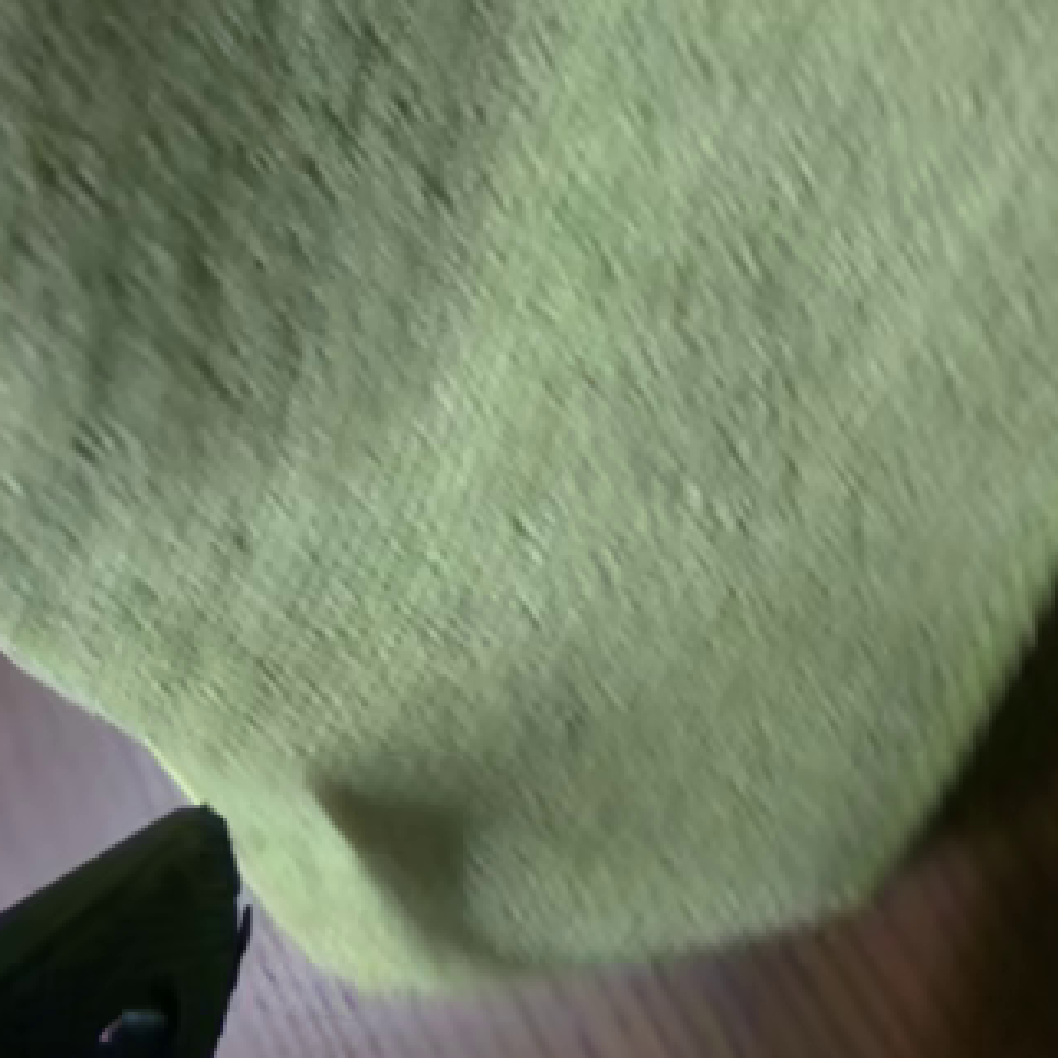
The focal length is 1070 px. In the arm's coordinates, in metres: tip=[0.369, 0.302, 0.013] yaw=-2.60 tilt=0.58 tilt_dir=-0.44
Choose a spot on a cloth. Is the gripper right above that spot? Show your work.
Cloth: at (510, 320)
Where the gripper would land: (702, 853)
Offset right in the picture ≈ -0.012 m
Offset up in the picture ≈ 0.050 m
Picture right, in the arm's axes = (cos(yaw), sin(yaw)) = (cos(-2.60), sin(-2.60)) = (-0.857, -0.516)
Picture up, in the arm's axes = (-sin(yaw), cos(yaw)) = (0.516, -0.857)
Move = offset right · picture right + offset up · picture up = -0.012 · (-0.857, -0.516) + 0.050 · (0.516, -0.857) = (0.036, -0.037) m
Target = tip + move = (0.369, 0.302) + (0.036, -0.037) = (0.405, 0.265) m
Distance to move = √(0.036² + (-0.037)²) = 0.052 m
Lined up (within 0.02 m)? 0.052 ≥ 0.02, so no
